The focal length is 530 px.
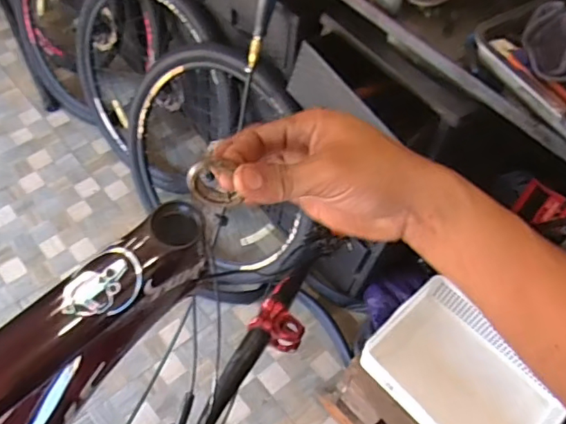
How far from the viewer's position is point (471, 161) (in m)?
1.50

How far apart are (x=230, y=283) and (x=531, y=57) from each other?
1.01 meters

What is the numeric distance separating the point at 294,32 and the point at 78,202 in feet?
3.13

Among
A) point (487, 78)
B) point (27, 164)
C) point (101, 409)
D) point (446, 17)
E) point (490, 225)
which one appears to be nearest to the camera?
point (490, 225)

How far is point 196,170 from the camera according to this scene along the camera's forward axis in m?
0.34

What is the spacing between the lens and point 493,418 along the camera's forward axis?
3.283 feet

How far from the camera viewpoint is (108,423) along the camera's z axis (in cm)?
132.7

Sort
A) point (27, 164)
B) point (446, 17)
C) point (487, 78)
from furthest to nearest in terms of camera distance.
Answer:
point (27, 164) → point (446, 17) → point (487, 78)

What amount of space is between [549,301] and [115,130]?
63.12 inches

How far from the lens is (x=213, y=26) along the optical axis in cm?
135.9

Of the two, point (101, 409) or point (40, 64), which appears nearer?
point (101, 409)

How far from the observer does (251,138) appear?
354mm

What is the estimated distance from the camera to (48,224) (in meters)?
1.64

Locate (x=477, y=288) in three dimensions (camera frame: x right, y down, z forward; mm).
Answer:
(124, 49, 350)

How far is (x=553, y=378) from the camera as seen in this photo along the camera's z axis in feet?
1.13

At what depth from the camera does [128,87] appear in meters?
1.80

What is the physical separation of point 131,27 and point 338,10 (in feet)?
2.58

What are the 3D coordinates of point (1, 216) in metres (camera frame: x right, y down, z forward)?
(-0.886, 0.014, 1.638)

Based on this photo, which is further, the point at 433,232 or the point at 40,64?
the point at 40,64

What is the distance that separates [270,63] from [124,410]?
93.9 cm

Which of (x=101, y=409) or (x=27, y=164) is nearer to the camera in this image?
(x=101, y=409)

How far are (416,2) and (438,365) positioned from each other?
660 millimetres

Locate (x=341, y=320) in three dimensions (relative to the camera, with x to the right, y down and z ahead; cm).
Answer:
(16.5, 31.5, 155.5)
